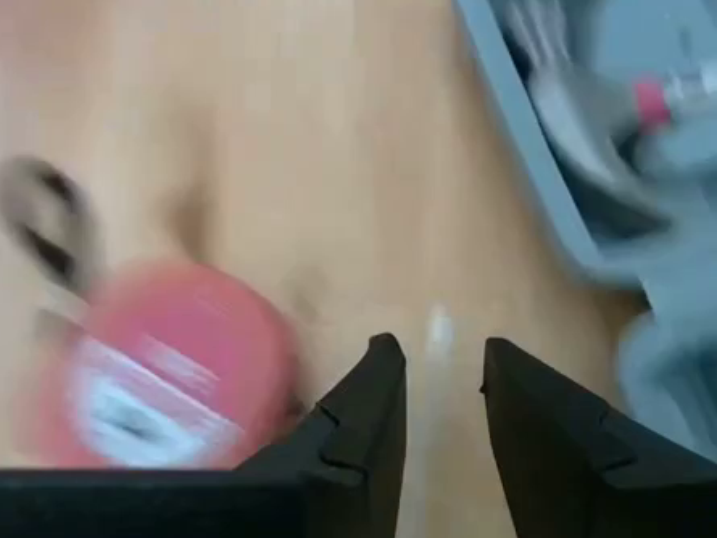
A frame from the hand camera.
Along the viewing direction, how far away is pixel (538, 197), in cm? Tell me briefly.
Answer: The camera sees pixel (538, 197) at a depth of 12.9cm.
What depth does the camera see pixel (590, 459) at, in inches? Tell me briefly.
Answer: Pixel (590, 459) has a depth from the camera of 2.3in.
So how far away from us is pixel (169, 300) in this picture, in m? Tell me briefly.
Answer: The camera sees pixel (169, 300) at a depth of 0.132m.
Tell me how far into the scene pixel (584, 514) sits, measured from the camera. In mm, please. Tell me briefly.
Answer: From the viewpoint of this photo, pixel (584, 514) is 62mm away.
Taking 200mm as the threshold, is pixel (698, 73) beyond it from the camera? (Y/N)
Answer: N.
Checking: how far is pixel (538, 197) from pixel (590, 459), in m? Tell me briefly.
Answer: Going straight from pixel (538, 197) to pixel (590, 459) covers 0.082m.
